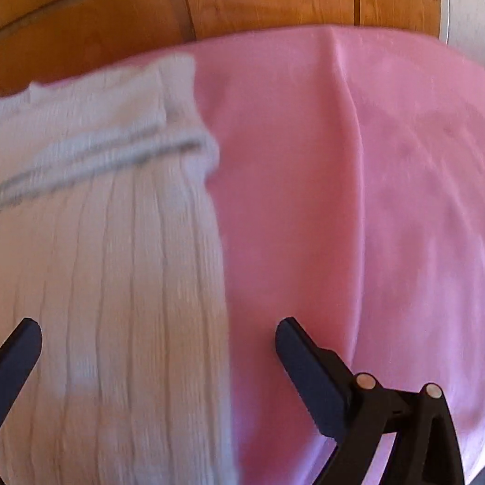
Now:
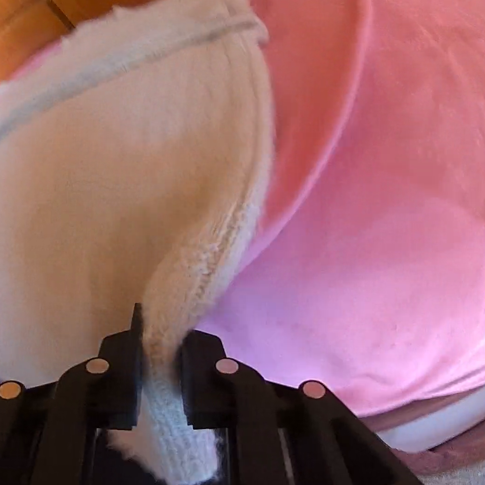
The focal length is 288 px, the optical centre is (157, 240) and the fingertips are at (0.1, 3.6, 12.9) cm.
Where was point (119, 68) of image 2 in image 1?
[15, 196]
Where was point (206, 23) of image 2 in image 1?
[133, 135]
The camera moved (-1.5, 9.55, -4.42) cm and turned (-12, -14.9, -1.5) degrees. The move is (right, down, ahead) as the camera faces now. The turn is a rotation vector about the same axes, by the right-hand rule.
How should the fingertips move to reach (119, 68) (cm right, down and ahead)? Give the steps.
In image 1: (15, 196)
Lens distortion: too large to triangulate
Estimated depth ≈ 24.3 cm
Right of the camera ≈ -3.8 cm
Down from the camera ≈ -16.9 cm
From the fingertips = (right, down, depth) - fingertips = (-3.8, -16.9, 24.3) - (0.1, 3.6, 12.9) = (-3.9, -20.5, 11.4) cm
Between the fingers? no
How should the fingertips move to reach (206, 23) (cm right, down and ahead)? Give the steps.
In image 1: (133, 135)
Lens distortion: too large to triangulate
Estimated depth ≈ 20.7 cm
Right of the camera ≈ 4.5 cm
Down from the camera ≈ -20.1 cm
From the fingertips = (right, down, depth) - fingertips = (4.5, -20.1, 20.7) - (0.1, 3.6, 12.9) = (4.4, -23.7, 7.8) cm
Between the fingers? no
